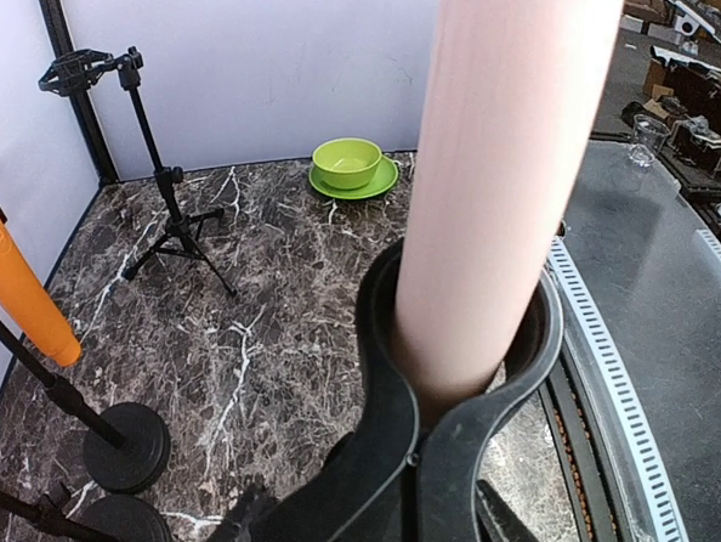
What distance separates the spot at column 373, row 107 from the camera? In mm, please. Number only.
784
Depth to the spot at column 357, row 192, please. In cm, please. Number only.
65
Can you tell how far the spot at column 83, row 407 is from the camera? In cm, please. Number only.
31
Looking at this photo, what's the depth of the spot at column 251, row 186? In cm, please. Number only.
71
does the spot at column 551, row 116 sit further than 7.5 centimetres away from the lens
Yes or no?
No.
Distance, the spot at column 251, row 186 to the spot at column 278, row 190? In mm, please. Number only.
54
